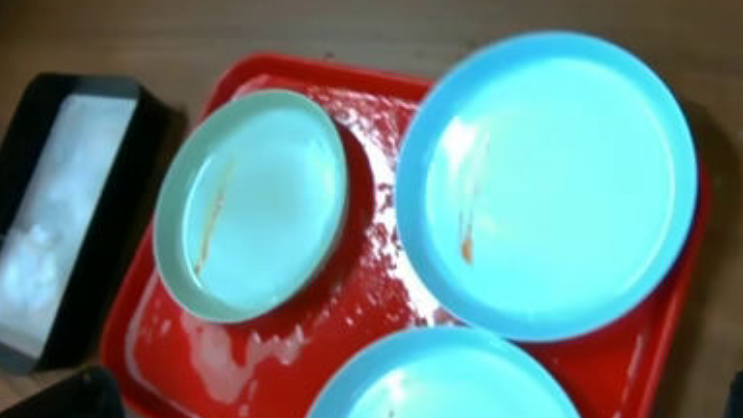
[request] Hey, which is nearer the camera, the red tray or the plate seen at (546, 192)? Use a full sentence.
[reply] Between the red tray and the plate seen at (546, 192), the one closer to the camera is the plate.
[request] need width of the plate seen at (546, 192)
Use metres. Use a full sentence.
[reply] The span of the plate seen at (546, 192) from edge to edge is 0.184 m.
